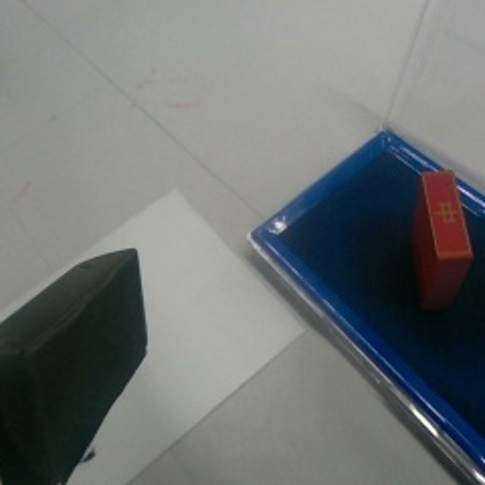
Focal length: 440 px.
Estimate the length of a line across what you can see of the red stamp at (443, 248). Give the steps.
Actual span ≈ 4.6 cm
Opposite edges: (435, 173), (449, 304)
Span in the image = √((449 - 435)² + (304 - 173)²) = 132 px
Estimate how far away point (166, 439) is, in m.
0.168
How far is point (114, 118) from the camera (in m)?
0.264
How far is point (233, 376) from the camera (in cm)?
17.6
